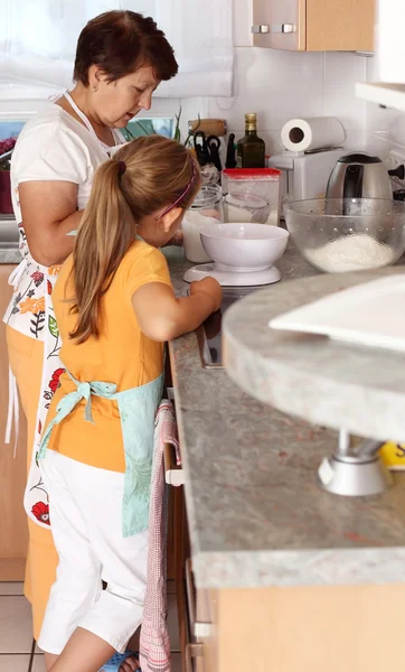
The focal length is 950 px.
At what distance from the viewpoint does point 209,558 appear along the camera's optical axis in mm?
919

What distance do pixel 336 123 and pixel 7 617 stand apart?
5.89 feet

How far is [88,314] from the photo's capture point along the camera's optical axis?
1.70 metres

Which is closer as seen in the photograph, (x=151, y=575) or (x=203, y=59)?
(x=151, y=575)

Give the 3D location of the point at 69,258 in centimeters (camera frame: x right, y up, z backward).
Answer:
(-25, 15, -179)

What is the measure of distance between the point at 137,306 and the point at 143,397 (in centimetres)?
22

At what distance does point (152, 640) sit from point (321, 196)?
1.56 metres

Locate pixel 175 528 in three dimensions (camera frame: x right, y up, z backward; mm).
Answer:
(-66, -464, -2287)

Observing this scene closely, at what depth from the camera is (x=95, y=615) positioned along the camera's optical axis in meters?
1.89

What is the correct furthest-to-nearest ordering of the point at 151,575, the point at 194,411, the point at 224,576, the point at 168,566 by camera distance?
the point at 168,566 → the point at 151,575 → the point at 194,411 → the point at 224,576

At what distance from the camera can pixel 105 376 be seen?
177 cm

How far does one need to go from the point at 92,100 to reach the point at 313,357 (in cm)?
137

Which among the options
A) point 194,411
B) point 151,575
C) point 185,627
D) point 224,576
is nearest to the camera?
point 224,576

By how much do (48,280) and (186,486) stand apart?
3.48 feet

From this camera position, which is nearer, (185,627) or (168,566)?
(185,627)

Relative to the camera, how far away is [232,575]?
3.03 feet

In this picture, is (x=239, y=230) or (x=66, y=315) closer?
(x=66, y=315)

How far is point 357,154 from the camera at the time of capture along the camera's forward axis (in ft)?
7.89

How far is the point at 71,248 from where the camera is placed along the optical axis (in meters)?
1.93

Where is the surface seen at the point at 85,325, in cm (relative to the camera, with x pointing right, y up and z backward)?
(-21, 2, -170)

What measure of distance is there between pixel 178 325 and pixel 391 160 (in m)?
1.38

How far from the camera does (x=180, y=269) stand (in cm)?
226

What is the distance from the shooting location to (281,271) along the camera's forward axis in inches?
86.5
